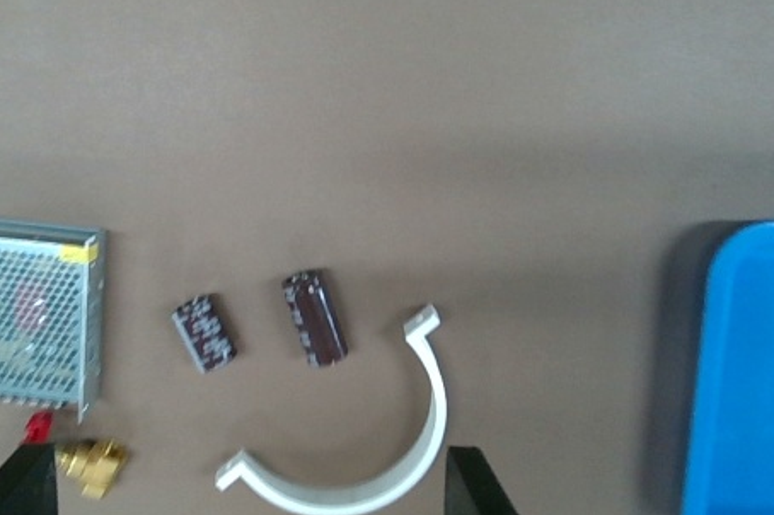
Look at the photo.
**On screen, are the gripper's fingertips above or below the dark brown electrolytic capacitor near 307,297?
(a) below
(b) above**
(a)

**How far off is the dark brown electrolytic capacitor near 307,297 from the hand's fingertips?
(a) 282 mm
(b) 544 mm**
(a)

